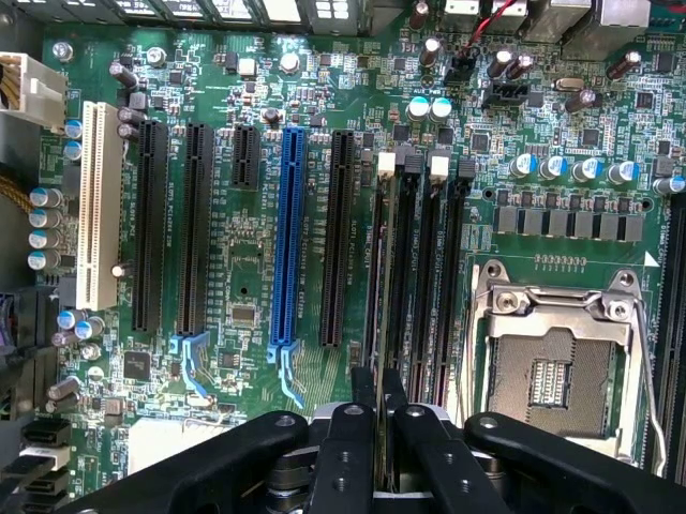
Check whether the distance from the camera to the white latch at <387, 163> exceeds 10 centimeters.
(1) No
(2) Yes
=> 2
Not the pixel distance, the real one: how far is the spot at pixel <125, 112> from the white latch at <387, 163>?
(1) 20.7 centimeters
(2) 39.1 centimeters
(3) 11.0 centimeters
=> 3
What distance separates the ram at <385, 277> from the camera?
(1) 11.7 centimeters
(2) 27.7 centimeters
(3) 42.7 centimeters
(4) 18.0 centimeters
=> 4
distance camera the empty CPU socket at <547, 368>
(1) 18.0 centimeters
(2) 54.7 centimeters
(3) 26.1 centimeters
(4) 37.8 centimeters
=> 1
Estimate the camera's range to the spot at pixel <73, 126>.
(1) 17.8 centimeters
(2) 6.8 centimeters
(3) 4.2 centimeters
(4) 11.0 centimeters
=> 1
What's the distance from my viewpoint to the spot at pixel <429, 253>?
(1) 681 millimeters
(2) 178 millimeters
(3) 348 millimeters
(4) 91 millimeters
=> 2
